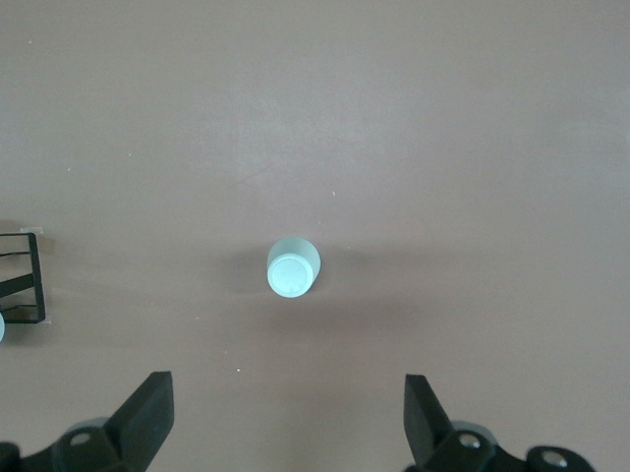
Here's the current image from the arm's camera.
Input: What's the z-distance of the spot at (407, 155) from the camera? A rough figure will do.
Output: 0.54 meters
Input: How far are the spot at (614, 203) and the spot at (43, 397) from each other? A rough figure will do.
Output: 0.88 meters
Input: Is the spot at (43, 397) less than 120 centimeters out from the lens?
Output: Yes
